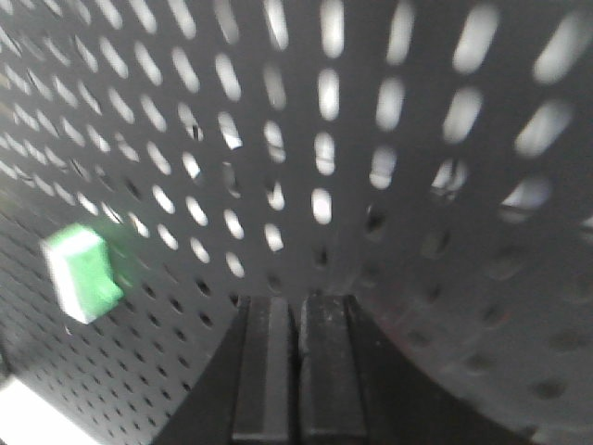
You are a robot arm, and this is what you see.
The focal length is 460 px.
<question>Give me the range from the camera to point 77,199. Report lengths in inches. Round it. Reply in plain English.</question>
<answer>The camera sees point 77,199 at a depth of 8 inches.</answer>
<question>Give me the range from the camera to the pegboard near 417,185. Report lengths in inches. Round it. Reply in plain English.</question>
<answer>The camera sees the pegboard near 417,185 at a depth of 5 inches.</answer>
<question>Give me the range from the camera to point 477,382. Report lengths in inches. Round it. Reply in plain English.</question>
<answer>The camera sees point 477,382 at a depth of 5 inches.</answer>
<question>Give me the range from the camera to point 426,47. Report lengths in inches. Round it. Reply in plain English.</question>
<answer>The camera sees point 426,47 at a depth of 4 inches.</answer>
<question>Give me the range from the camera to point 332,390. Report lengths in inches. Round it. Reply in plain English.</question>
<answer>The camera sees point 332,390 at a depth of 3 inches.</answer>
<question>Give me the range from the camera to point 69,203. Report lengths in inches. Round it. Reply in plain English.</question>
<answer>The camera sees point 69,203 at a depth of 8 inches.</answer>
